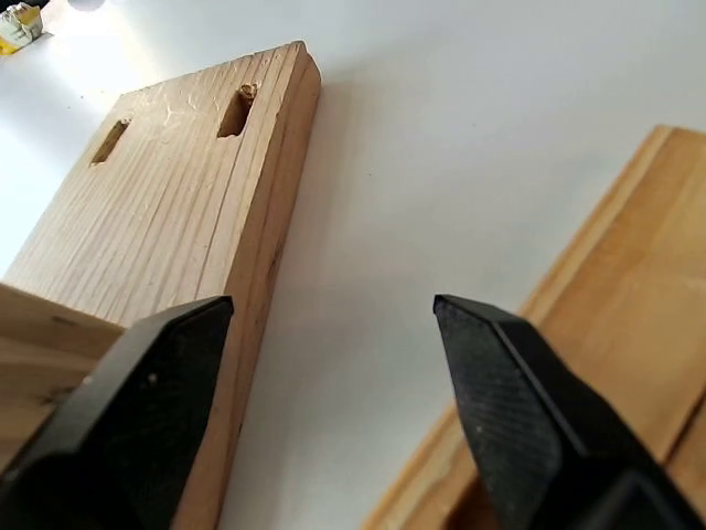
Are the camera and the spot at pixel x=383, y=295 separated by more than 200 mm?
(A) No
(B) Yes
(A) No
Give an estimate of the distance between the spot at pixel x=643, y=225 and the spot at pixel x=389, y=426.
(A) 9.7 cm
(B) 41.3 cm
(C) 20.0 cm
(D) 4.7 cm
(A) 9.7 cm
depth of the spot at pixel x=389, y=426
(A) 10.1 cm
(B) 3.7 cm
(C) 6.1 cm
(A) 10.1 cm
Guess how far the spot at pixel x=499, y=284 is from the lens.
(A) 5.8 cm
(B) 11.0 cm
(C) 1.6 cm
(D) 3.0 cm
(B) 11.0 cm
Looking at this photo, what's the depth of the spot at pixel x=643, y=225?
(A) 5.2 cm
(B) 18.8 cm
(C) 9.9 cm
(C) 9.9 cm
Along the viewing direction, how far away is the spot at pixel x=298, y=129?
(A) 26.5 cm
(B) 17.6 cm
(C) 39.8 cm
(B) 17.6 cm
